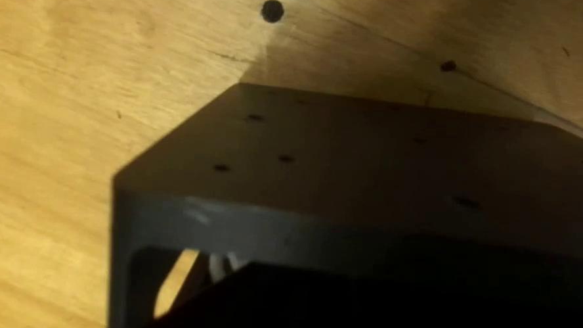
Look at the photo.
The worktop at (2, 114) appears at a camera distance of 22.2 cm.
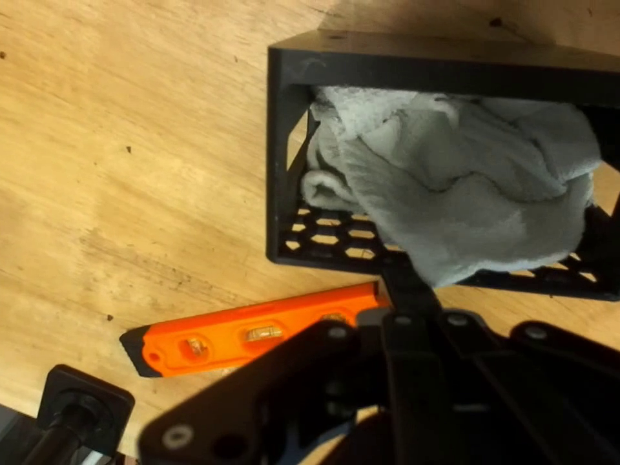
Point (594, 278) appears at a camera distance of 18.7 cm.
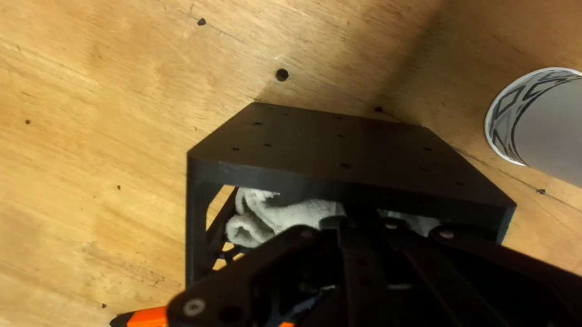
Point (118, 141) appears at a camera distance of 28.6 cm.
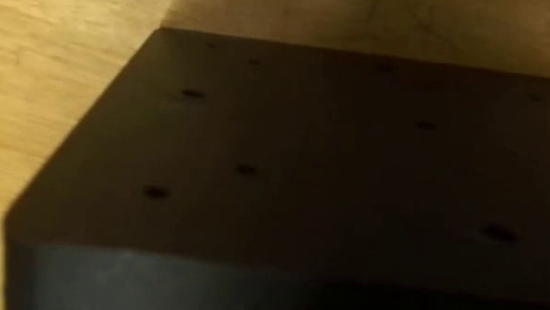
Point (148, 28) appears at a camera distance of 20.7 cm.
